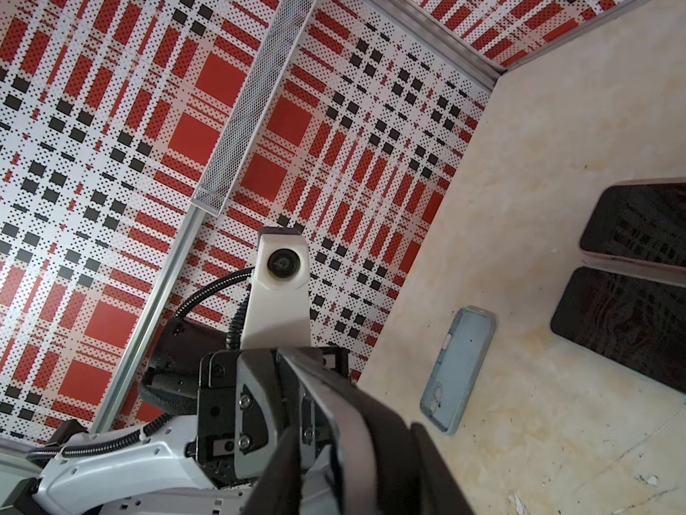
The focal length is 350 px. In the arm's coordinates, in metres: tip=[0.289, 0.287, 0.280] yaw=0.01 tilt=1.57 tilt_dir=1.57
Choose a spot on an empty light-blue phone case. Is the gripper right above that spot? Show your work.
Empty light-blue phone case: pixel (459, 371)
Going straight down, the gripper lands: below the image
Gap right in the image ≈ -0.138 m
Gap up in the image ≈ 0.283 m
Image right, in the arm's axes = (cos(yaw), sin(yaw)) = (cos(0.01), sin(0.01)) = (1.000, 0.010)
Image up, in the arm's axes = (-sin(yaw), cos(yaw)) = (-0.010, 1.000)
Move = gap right · image right + gap up · image up = -0.138 · (1.000, 0.010) + 0.283 · (-0.010, 1.000) = (-0.141, 0.282) m
New position = tip + move = (0.289, 0.287) + (-0.141, 0.282) = (0.148, 0.569) m
Distance to move = √((-0.141)² + 0.282²) = 0.315 m
Lined up (within 0.02 m)? 0.315 ≥ 0.02, so no
